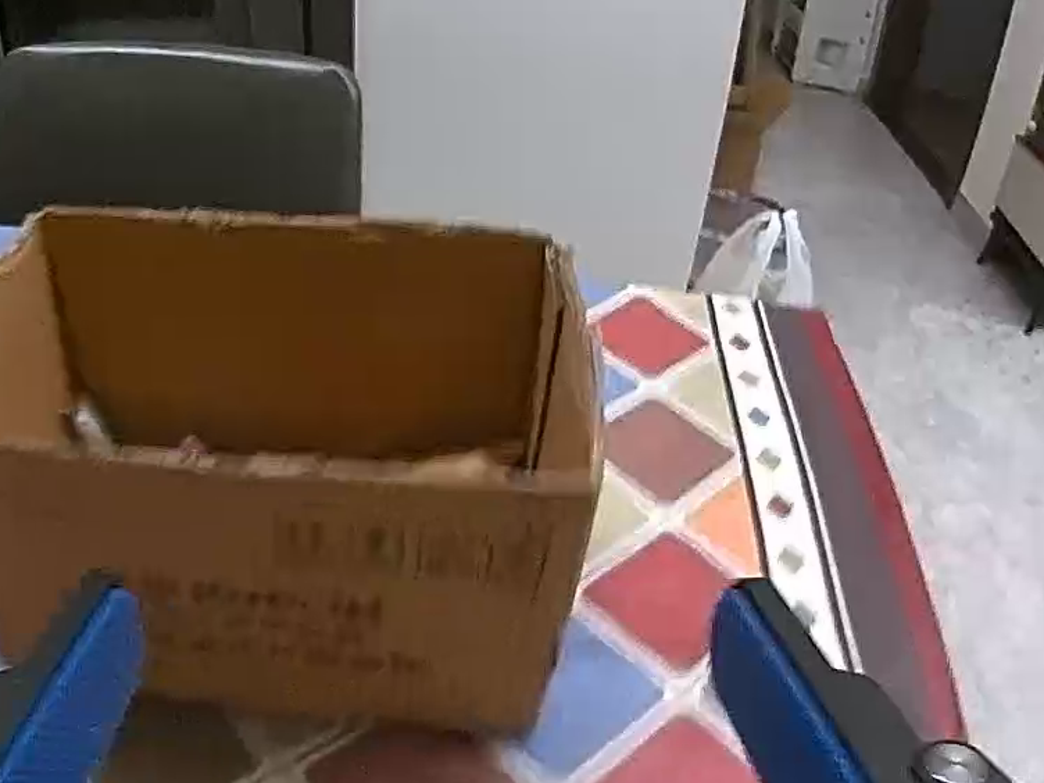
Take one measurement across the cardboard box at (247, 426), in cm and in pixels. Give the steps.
Physical span ≈ 20.0 cm
Edges: (225, 703), (265, 219)
Span in the image = √((265 - 225)² + (703 - 219)²) = 486 px
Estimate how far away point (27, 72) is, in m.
0.679
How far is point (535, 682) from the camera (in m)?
0.293
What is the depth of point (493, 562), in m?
0.251
